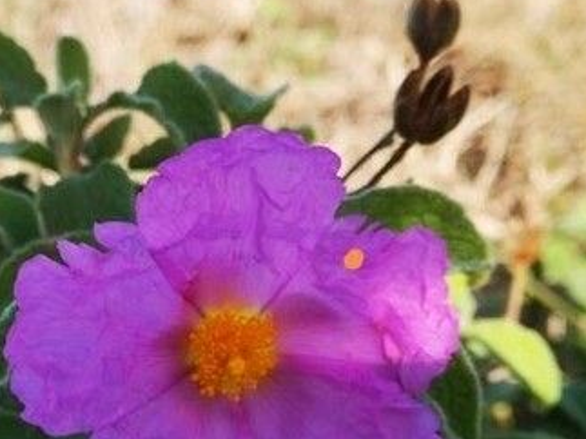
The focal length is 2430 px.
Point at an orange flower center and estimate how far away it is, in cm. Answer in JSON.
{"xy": [231, 351], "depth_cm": 27.6}
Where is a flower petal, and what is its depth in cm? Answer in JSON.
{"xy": [238, 204], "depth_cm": 26.3}
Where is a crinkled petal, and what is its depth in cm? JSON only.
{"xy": [93, 336], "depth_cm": 26.3}
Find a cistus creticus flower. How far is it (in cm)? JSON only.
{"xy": [238, 360], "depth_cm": 27.6}
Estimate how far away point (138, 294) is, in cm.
26.5
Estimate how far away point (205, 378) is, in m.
0.276
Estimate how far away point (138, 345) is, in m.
0.267
